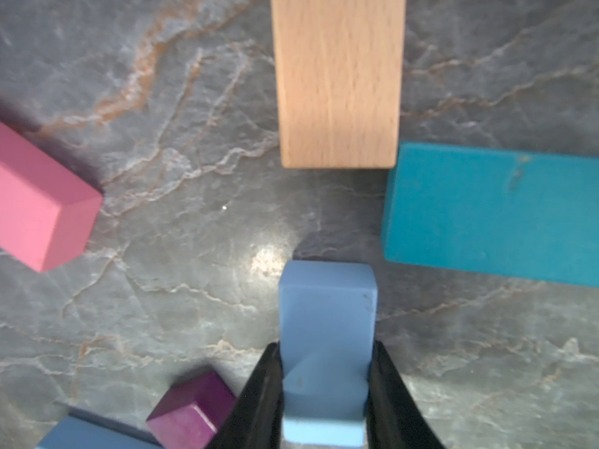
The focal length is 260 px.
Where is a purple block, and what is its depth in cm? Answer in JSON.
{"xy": [190, 411], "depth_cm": 9.9}
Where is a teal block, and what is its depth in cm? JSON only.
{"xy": [516, 212], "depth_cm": 6.3}
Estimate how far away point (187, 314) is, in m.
0.10
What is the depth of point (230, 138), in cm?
8.1
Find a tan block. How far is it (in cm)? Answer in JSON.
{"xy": [337, 78], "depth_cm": 6.0}
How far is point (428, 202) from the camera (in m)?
0.07
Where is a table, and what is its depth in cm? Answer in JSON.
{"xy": [174, 245], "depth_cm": 9.4}
